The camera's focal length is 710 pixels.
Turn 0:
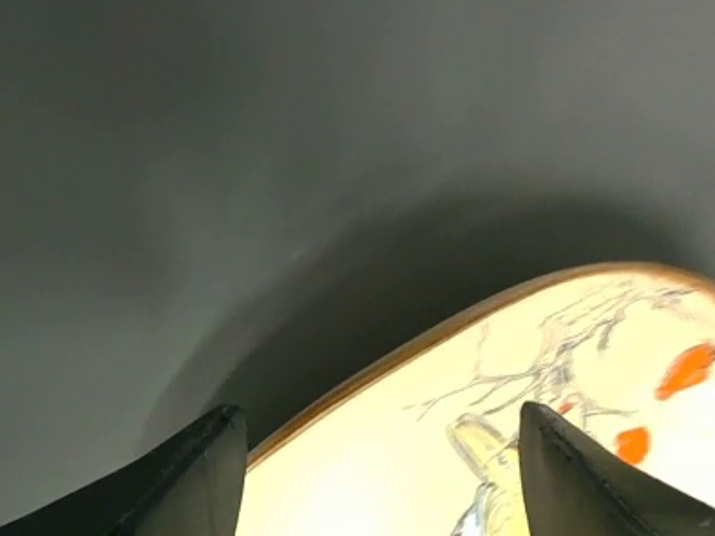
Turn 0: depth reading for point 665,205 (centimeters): 19.7
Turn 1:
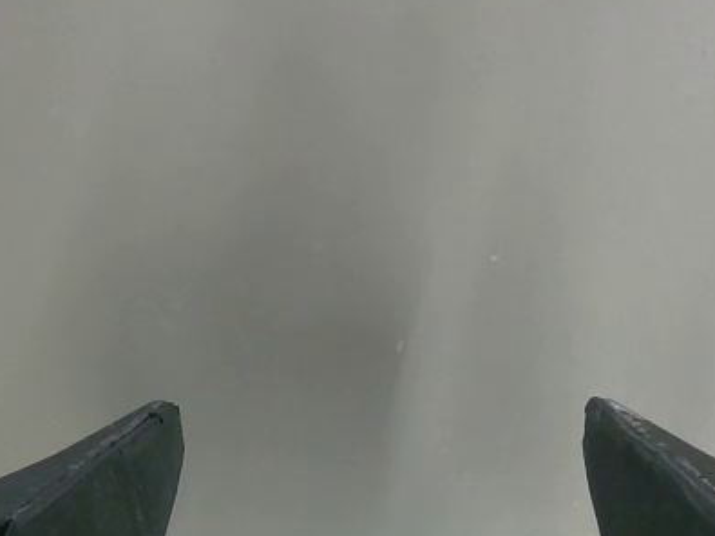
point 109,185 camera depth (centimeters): 21.4
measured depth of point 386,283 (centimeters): 21.7
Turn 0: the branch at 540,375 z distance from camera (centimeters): 20.4
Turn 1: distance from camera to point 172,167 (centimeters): 21.6
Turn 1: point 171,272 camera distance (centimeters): 21.2
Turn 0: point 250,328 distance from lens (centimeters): 17.8
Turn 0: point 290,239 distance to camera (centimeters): 16.9
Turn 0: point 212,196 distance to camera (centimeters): 15.7
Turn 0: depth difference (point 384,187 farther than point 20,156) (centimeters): 2.7
